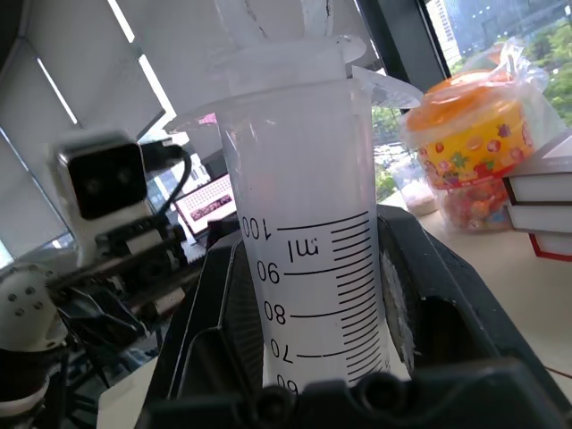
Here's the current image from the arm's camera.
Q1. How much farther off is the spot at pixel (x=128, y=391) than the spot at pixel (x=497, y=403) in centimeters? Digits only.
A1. 53.5

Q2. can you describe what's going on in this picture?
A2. a black gripper is holding a clear plastic syringe-like tube with black ml markings up close. behind it there's a light table with a colorful orange-lidded container and a stack of books by a window. on the left there's a blurry white and black robot arm, with a lit screen further back.

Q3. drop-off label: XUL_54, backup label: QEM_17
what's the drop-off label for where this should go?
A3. it's XUL_54

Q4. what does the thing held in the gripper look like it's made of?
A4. it looks like translucent plastic.

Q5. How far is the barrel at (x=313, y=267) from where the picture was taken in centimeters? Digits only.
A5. 7.6

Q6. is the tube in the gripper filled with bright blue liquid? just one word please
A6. no

